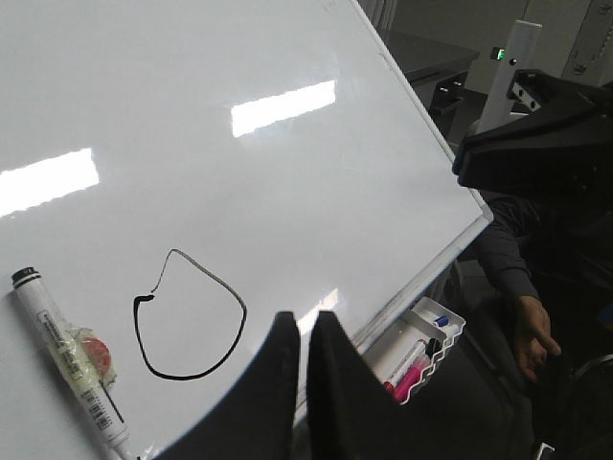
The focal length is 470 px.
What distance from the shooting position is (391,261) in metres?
0.546

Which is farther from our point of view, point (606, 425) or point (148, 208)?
point (606, 425)

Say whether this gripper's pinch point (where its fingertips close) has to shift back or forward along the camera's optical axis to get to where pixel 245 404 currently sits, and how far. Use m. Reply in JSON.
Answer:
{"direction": "back", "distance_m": 0.043}

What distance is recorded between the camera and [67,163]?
34.7 cm

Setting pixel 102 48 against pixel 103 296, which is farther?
pixel 102 48

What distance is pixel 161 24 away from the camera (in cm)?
46.8

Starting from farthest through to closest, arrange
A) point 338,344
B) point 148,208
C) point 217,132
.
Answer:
point 217,132
point 148,208
point 338,344

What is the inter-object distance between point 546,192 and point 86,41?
0.372 meters

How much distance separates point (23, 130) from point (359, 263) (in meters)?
0.329

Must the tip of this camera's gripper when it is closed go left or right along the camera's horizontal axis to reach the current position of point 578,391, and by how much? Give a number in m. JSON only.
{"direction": "right", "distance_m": 0.260}

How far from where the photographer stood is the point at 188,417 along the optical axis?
325 mm

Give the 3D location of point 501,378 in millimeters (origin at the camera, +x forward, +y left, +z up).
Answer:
(1103, -450, -387)

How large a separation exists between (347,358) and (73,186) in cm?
31.2

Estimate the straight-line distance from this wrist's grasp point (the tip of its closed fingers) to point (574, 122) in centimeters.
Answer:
19.6

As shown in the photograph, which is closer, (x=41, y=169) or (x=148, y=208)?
(x=41, y=169)

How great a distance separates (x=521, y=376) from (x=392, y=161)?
27.18 inches

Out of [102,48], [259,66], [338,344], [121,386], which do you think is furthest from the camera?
[259,66]

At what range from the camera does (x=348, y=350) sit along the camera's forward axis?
0.307 ft

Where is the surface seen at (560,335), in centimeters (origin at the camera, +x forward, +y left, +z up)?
(108.9, -57.9, -28.5)

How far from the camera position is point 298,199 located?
48.9 cm

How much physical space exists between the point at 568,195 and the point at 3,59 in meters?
0.386

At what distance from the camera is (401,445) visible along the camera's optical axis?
6.4 cm

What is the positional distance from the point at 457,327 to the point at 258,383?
0.764m

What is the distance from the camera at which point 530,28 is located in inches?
27.10

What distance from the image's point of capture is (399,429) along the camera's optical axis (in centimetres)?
6.8

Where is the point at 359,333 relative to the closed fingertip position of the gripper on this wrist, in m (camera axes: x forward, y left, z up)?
(0.347, -0.052, -0.087)

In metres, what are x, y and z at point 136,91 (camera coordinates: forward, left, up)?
(0.414, 0.149, 0.104)
